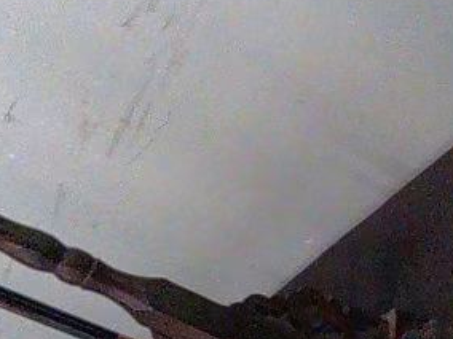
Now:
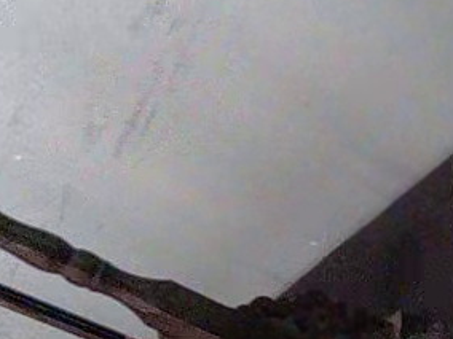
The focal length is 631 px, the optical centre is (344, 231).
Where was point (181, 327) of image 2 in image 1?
[174, 325]
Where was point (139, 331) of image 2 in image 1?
[132, 330]
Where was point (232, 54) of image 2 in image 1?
[225, 51]
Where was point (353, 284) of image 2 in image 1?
[348, 281]
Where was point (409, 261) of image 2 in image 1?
[404, 258]
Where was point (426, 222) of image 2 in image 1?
[421, 218]
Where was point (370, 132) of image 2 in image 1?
[365, 129]
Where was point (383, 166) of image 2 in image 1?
[378, 163]
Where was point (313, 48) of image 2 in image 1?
[307, 45]
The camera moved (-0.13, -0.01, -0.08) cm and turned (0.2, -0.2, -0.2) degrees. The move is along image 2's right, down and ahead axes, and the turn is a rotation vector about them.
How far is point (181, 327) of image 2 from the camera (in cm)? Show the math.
In image 1: (174, 325)
Lens distortion: small
Corrected for the turn = (174, 325) rotated by (-0.2, 0.2, 0.2) degrees = (176, 327)
Parallax in x = 176 - 181 = -5 px, too small to triangulate
Depth: about 22.8 cm
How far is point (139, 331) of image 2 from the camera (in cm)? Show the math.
In image 1: (132, 330)
Lens distortion: small
Corrected for the turn = (132, 330) rotated by (-0.2, 0.2, 0.2) degrees = (134, 331)
Parallax in x = 134 - 139 = -5 px, too small to triangulate
Depth: about 55.7 cm
